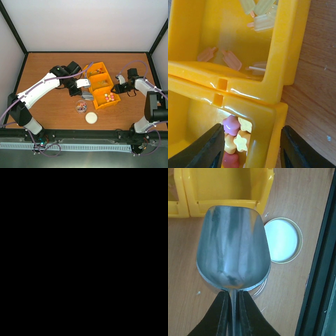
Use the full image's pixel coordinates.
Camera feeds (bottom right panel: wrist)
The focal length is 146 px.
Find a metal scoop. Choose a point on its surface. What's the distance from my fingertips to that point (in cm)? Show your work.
Where the fingertips would meet: at (233, 300), depth ≈ 9.5 cm
Metal scoop: at (233, 246), depth ≈ 12.3 cm
Forward = object depth - fingertip depth = 12.3 - 9.5 = 2.8 cm
Right of the fingertips ≈ 0.0 cm
Down from the fingertips ≈ -3.5 cm
Total distance = √(forward² + right² + down²) = √(2.8² + 0.0² + (-3.5)²) = 4.5 cm
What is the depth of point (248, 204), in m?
0.230
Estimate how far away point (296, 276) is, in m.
0.287
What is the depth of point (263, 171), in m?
0.214
